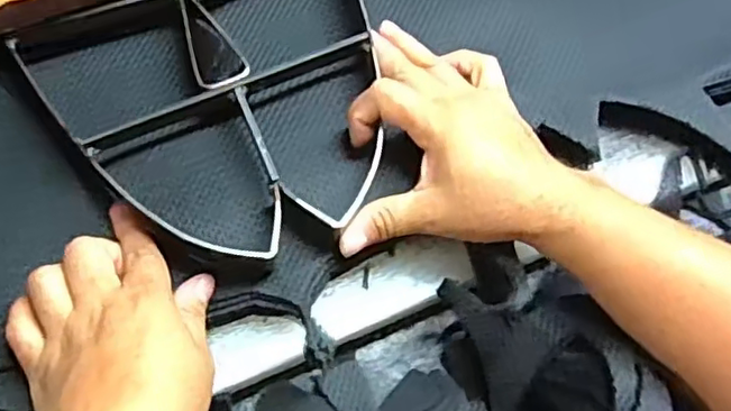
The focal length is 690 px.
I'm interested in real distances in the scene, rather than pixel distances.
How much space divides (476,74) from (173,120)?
188 mm

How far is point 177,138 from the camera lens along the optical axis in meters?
0.410

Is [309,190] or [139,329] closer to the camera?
[139,329]

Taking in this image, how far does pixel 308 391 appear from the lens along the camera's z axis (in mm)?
425

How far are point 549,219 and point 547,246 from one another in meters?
0.017

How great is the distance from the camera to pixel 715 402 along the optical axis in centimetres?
35.4

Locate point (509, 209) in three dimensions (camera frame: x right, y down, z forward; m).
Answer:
(0.075, 0.002, 0.371)

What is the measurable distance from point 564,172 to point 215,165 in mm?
201

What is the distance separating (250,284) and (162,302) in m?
0.059

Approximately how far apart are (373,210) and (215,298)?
0.102m

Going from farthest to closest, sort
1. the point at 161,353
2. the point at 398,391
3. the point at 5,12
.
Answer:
the point at 398,391
the point at 5,12
the point at 161,353

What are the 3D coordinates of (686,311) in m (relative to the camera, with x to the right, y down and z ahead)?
(0.157, 0.052, 0.353)

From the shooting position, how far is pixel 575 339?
38.9 centimetres

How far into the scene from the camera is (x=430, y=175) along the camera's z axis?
1.269 ft

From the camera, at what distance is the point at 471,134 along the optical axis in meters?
0.387

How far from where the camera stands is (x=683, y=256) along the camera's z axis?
1.171 feet

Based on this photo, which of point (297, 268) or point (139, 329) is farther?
point (297, 268)

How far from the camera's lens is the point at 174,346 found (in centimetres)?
33.2

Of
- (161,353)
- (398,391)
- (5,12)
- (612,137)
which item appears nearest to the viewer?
(161,353)

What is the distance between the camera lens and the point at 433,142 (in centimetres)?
38.0

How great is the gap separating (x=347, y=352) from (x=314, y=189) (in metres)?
0.107

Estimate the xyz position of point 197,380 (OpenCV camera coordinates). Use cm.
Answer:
(-8.2, 8.5, 33.4)

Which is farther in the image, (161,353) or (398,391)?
(398,391)
